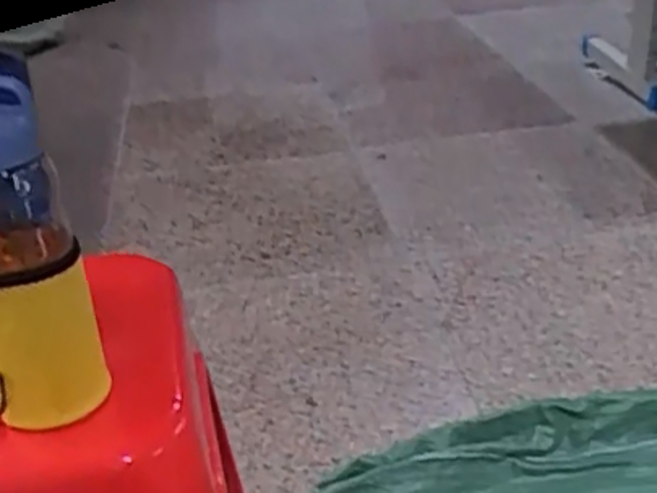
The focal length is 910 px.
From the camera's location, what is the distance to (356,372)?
4.458 feet

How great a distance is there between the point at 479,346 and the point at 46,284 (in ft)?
3.096

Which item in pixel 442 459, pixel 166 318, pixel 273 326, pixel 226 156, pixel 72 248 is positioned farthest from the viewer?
pixel 226 156

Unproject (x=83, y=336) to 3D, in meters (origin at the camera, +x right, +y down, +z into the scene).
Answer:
(-0.155, 0.057, 0.573)

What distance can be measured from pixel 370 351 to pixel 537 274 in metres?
0.322

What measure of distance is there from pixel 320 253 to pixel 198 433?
38.05 inches

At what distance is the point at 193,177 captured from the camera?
182.4 cm

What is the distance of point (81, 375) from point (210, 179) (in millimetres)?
1278

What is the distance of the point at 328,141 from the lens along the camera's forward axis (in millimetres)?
1895

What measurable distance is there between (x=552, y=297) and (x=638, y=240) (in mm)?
236

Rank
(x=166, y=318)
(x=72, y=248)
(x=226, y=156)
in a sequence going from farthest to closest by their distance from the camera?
1. (x=226, y=156)
2. (x=166, y=318)
3. (x=72, y=248)

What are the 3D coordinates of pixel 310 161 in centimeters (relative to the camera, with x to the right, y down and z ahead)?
(-3.5, -16.9, 180.3)

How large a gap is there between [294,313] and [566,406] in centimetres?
50.2

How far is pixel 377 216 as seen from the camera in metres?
1.688

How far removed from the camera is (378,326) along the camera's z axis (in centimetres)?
146.9

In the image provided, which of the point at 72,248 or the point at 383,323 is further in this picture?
the point at 383,323

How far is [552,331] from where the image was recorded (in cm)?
142.6

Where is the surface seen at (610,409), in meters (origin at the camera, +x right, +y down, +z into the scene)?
(0.365, 0.211, 1.176)

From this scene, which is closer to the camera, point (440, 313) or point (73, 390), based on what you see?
point (73, 390)

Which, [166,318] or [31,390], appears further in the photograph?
[166,318]

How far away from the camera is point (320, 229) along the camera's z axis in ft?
5.307

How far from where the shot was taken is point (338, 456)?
4.065 ft

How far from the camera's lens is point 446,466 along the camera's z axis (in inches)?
44.00
